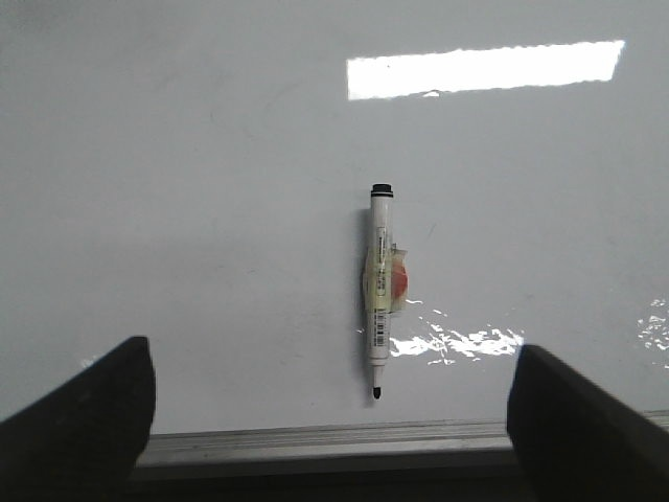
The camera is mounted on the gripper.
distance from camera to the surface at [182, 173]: 14 in
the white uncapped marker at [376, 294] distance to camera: 13 in
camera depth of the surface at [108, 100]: 14 in
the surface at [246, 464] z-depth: 13 in
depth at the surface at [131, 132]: 14 in
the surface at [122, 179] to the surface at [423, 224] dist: 8 in
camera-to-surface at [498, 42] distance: 15 in
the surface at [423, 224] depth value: 14 in
